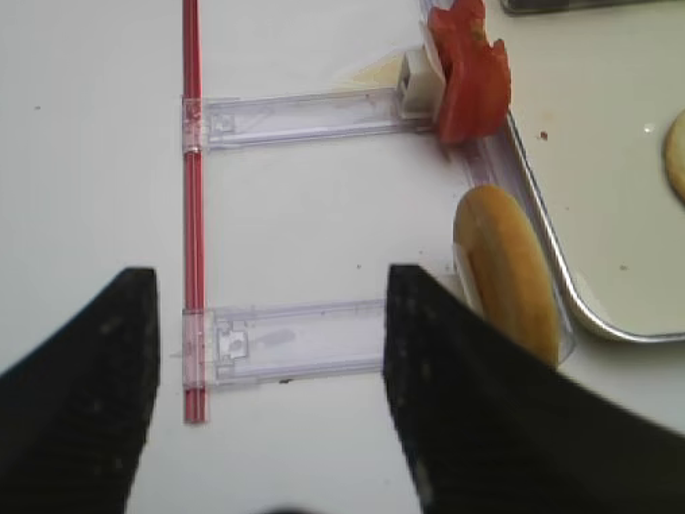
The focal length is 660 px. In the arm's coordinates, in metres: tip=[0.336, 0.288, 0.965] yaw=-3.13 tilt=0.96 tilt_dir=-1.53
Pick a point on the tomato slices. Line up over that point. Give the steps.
Tomato slices: pixel (467, 72)
Going straight down, the gripper lands at: (288, 483)
Offset right in the image ≈ 0.099 m
Offset up in the image ≈ 0.186 m
Image right, in the arm's axes = (cos(yaw), sin(yaw)) = (cos(-3.13), sin(-3.13)) = (-1.000, -0.012)
Image up, in the arm's axes = (-sin(yaw), cos(yaw)) = (0.012, -1.000)
Move = offset right × image right + offset up × image up = 0.099 × (-1.000, -0.012) + 0.186 × (0.012, -1.000) = (-0.097, -0.187) m
New position = tip + move = (0.336, 0.288) + (-0.097, -0.187) = (0.239, 0.101) m
Length of the move = √((-0.097)² + (-0.187)²) = 0.211 m
Lined up already (within 0.02 m)? 0.211 ≥ 0.02, so no
